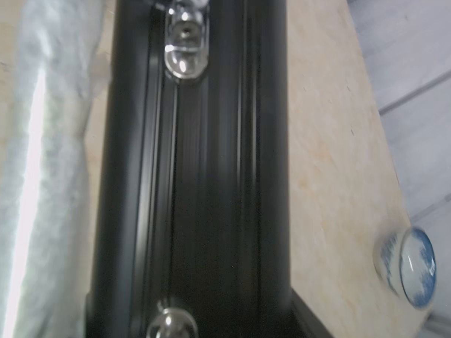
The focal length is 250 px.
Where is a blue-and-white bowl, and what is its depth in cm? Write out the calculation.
Location: (405, 260)
Edge pixels: (378, 274), (435, 265)
Size in the image = sqrt((435 - 378)^2 + (274 - 265)^2) = 58 px
True size ≈ 9.9 cm
Depth = focal length * true size / size in the image = 250 * 9.9 / 58 = 42.7 cm
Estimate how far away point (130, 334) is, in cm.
6.1
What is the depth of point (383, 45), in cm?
48.7
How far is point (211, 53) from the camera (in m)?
0.07
